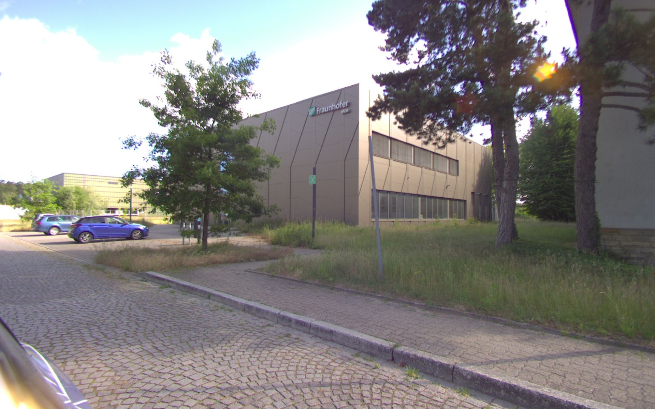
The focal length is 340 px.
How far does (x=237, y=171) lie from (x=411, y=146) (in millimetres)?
20399

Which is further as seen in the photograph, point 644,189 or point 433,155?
point 433,155

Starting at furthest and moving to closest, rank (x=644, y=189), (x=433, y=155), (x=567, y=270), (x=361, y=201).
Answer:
(x=433, y=155), (x=361, y=201), (x=644, y=189), (x=567, y=270)

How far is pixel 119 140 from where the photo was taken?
1038cm

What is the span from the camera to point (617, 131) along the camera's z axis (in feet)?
45.7

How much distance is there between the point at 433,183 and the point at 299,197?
13112 millimetres

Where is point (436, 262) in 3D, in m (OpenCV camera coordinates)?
(2.68, 1.34, 7.98)

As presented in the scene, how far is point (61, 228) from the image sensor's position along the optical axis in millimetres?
25389

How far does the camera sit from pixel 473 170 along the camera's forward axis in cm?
3977

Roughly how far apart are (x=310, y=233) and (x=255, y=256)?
6.84 meters

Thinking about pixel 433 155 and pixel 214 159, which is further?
pixel 433 155

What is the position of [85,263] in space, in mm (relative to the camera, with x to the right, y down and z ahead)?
(-7991, 1975, 11459)

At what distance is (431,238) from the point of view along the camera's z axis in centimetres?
1633

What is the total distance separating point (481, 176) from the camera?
41797mm

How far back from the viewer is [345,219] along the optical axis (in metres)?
23.3

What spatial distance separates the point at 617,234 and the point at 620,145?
350 cm

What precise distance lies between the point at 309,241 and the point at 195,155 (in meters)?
6.18

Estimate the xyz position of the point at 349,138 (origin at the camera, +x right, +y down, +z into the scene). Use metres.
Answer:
(1.83, -4.33, 23.28)

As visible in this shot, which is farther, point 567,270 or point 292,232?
point 292,232

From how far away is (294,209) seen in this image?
2656 cm

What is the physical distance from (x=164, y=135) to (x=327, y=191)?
14.2m

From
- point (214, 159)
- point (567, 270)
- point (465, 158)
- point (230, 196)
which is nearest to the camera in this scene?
point (567, 270)

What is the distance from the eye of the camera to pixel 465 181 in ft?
124
